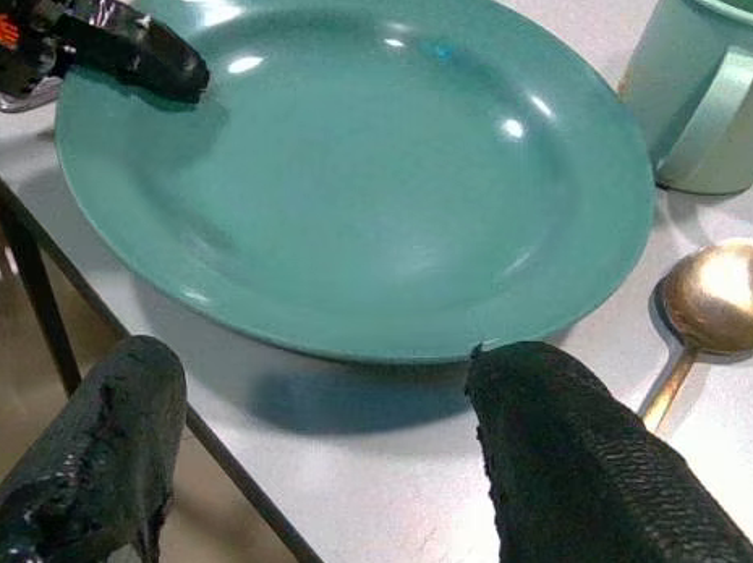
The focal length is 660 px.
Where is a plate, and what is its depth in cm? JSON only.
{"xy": [348, 144], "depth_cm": 28.5}
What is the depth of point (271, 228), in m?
0.256
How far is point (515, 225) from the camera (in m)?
0.260
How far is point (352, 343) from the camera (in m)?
0.204
